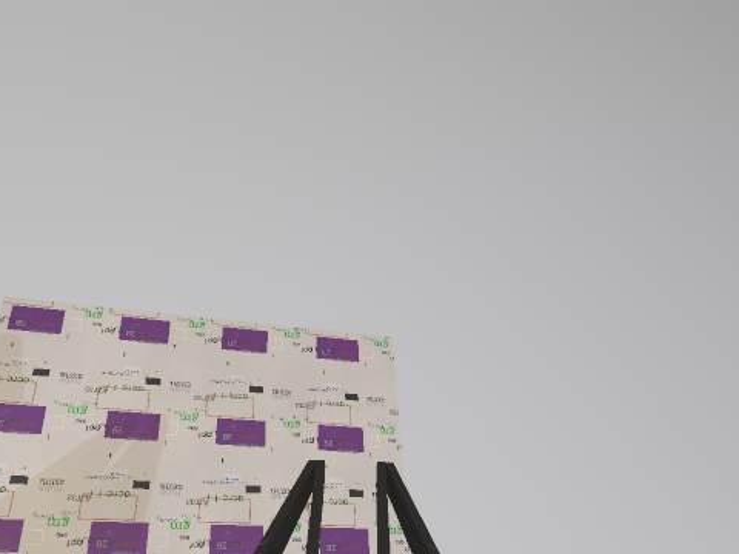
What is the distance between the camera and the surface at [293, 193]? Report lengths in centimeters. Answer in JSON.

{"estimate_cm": 46.3}

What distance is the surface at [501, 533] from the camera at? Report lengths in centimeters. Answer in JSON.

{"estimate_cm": 38.4}

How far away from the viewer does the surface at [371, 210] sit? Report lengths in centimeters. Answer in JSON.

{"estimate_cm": 47.6}

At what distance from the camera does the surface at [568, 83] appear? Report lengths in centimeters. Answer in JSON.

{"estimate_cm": 62.5}

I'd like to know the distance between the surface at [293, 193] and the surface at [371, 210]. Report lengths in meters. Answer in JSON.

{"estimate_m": 0.053}

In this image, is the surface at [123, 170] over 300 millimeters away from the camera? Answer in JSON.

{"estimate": true}

